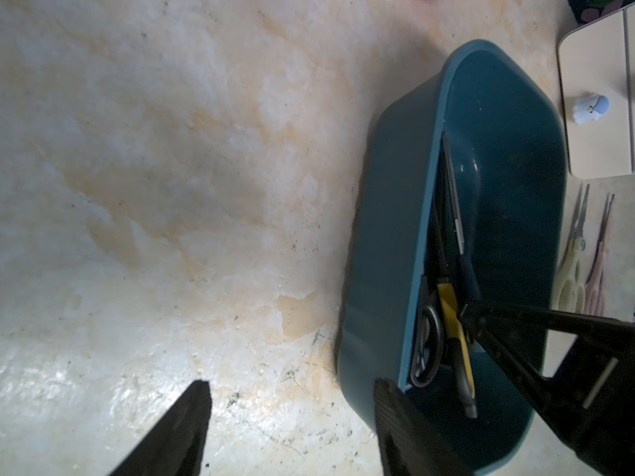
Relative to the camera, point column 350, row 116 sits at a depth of 19.5 cm.
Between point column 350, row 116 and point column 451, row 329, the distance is 16.4 cm.
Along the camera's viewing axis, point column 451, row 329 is 20.7 cm out.
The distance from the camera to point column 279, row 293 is 17.0 cm.
